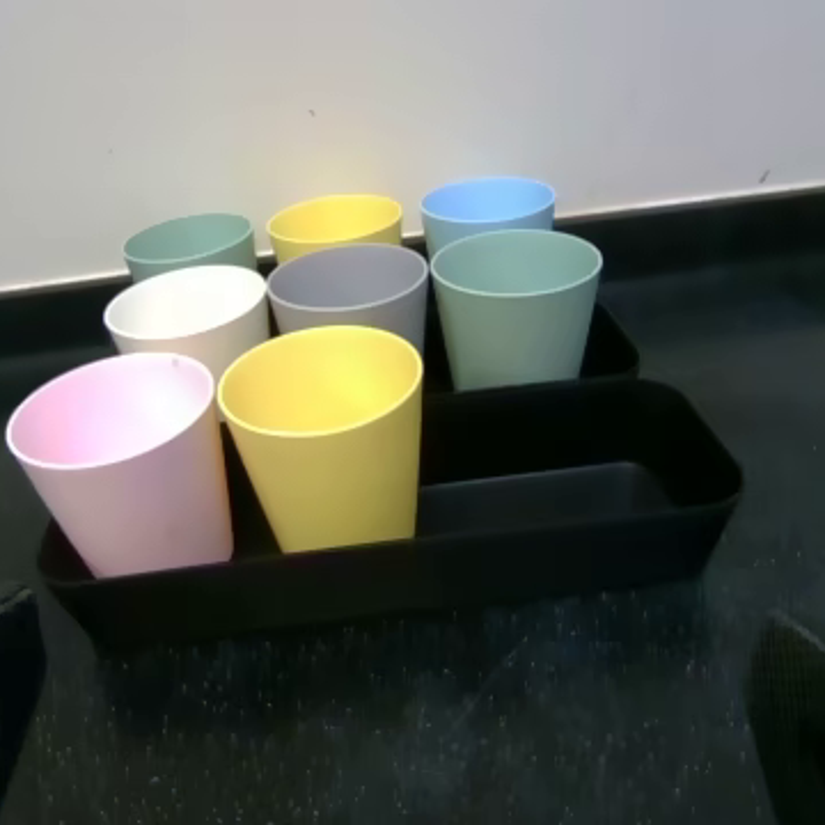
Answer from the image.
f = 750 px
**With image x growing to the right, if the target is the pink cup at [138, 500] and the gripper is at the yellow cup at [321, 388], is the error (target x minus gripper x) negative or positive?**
negative

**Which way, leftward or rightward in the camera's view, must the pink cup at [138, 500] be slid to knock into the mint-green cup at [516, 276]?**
rightward

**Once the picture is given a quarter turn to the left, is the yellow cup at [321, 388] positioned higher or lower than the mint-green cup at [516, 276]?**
lower

